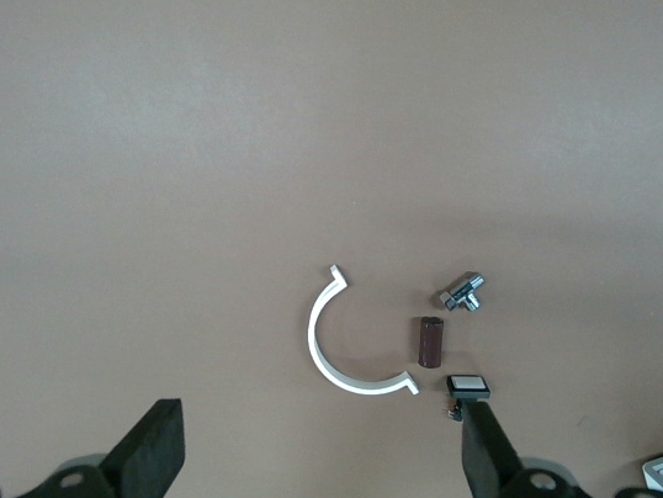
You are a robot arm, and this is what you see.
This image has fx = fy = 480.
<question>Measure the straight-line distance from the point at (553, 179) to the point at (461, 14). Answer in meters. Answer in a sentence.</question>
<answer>The estimated distance from the point at (461, 14) to the point at (553, 179) is 0.232 metres.</answer>
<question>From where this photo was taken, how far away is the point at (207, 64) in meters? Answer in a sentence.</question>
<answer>The point at (207, 64) appears at a camera distance of 0.572 metres.</answer>
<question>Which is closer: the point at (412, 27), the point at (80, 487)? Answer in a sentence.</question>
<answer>Of the point at (412, 27) and the point at (80, 487), the lower depth value goes to the point at (80, 487).</answer>
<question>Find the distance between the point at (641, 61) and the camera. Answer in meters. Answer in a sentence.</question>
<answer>Looking through the camera, the point at (641, 61) is about 0.563 metres away.</answer>
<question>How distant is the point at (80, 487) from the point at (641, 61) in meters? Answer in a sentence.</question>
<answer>The distance from the point at (641, 61) to the point at (80, 487) is 0.691 metres.</answer>
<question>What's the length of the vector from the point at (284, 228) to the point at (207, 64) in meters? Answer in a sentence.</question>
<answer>Between the point at (284, 228) and the point at (207, 64), the distance is 0.215 metres.</answer>
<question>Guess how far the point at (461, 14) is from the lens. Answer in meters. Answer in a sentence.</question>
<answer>From the lens, the point at (461, 14) is about 0.557 metres away.</answer>
